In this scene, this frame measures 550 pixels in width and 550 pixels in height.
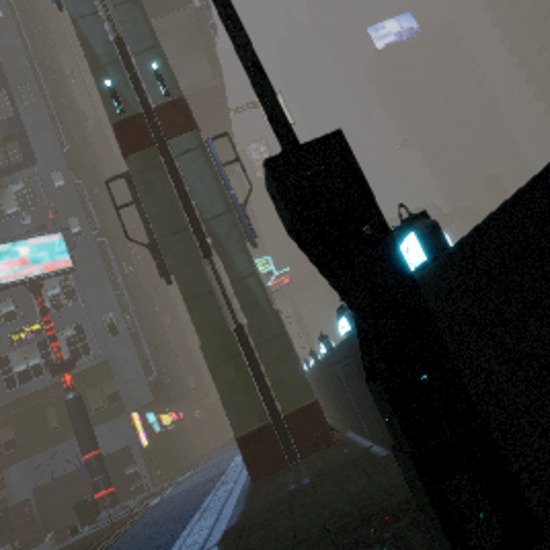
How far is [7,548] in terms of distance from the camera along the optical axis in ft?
116

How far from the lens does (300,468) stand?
15.0 metres

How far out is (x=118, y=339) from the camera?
36632 millimetres

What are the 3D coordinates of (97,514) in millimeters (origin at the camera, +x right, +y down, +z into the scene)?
(-7123, 9471, 28707)

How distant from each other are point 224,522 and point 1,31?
37184mm

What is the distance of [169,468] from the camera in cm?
4104

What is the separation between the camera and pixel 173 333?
61343mm

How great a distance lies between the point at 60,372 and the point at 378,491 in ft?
71.7

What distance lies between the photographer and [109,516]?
24.4 metres

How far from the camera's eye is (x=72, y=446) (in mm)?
35747

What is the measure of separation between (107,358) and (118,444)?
4.40 meters

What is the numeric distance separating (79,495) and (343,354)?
26535 millimetres

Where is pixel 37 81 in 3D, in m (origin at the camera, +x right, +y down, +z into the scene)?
(-14.51, -12.10, 39.94)

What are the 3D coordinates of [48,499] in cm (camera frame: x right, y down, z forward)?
(-1126, 1096, 3544)

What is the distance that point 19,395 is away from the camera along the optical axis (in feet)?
119

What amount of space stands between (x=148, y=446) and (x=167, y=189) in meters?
25.6

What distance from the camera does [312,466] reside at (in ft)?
47.0
